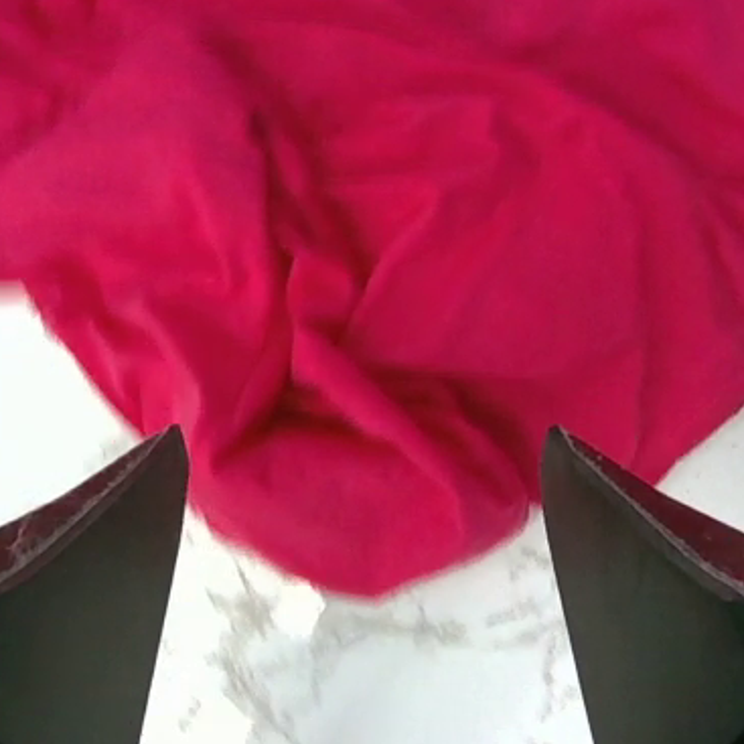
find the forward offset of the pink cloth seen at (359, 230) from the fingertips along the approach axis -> 15.0 centimeters.
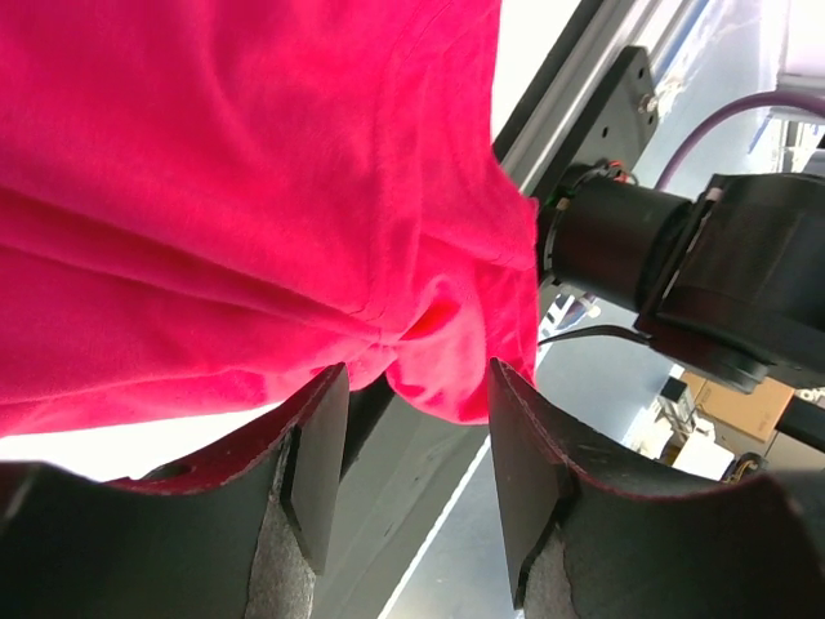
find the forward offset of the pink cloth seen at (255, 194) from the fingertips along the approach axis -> 2.6 centimeters.
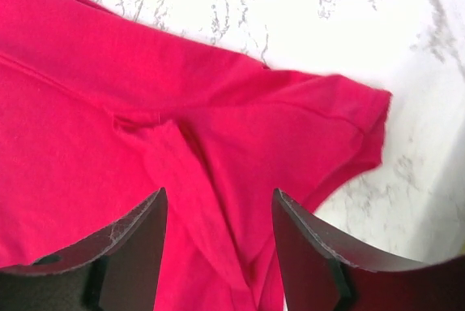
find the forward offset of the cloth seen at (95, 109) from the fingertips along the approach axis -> 13.1 centimeters.
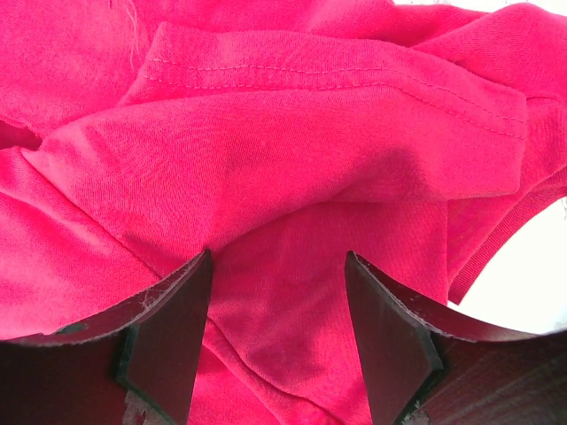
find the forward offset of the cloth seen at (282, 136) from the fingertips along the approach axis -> 2.6 centimeters.
